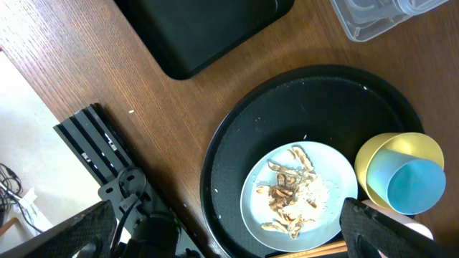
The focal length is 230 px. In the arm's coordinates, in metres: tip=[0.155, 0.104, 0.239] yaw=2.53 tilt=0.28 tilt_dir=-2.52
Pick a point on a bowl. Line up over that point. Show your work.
Bowl: pixel (333, 168)
Where the gripper would land: (213, 119)
Offset right in the picture ≈ 0.191 m
Offset up in the picture ≈ -0.079 m
Picture right, in the arm's axes = (cos(yaw), sin(yaw)) = (cos(2.53), sin(2.53)) = (-0.819, 0.574)
Picture up, in the arm's axes = (-sin(yaw), cos(yaw)) = (-0.574, -0.819)
Move = offset right × picture right + offset up × picture up = 0.191 × (-0.819, 0.574) + (-0.079) × (-0.574, -0.819) = (-0.111, 0.174) m
Target = tip + move = (0.155, 0.104) + (-0.111, 0.174) = (0.044, 0.278) m
Distance to move = √((-0.111)² + 0.174²) = 0.206 m
Lined up before moving (within 0.02 m)? 0.206 ≥ 0.02, so no
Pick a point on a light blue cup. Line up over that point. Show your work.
Light blue cup: pixel (405, 176)
Where the gripper would land: (213, 119)
Offset right in the picture ≈ 0.271 m
Offset up in the picture ≈ -0.074 m
Picture right, in the arm's axes = (cos(yaw), sin(yaw)) = (cos(2.53), sin(2.53)) = (-0.819, 0.574)
Picture up, in the arm's axes = (-sin(yaw), cos(yaw)) = (-0.574, -0.819)
Move = offset right × picture right + offset up × picture up = 0.271 × (-0.819, 0.574) + (-0.074) × (-0.574, -0.819) = (-0.179, 0.216) m
Target = tip + move = (0.155, 0.104) + (-0.179, 0.216) = (-0.024, 0.320) m
Distance to move = √((-0.179)² + 0.216²) = 0.281 m
Lined up before moving (within 0.02 m)? 0.281 ≥ 0.02, so no
